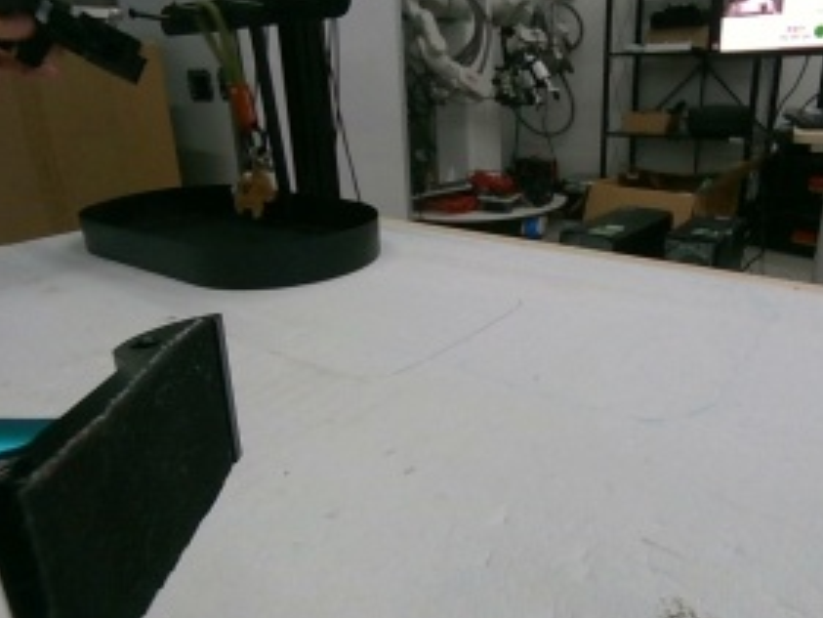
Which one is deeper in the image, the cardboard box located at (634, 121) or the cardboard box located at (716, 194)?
The cardboard box located at (634, 121)

